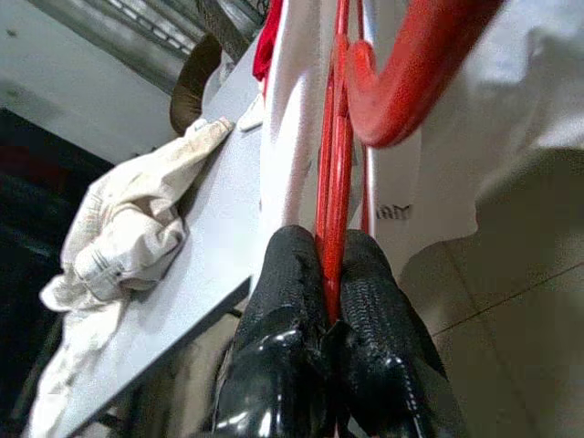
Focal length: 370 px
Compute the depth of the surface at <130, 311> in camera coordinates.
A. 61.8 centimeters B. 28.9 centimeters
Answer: A
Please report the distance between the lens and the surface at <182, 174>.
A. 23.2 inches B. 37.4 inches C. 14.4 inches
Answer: A
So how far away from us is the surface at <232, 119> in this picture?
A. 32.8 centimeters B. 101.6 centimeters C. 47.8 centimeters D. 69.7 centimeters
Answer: D
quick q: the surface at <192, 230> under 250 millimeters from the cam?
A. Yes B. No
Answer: B
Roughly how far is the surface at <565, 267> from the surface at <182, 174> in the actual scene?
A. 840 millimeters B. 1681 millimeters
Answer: A
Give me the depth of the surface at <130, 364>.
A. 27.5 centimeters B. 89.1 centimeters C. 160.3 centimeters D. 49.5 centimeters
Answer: D
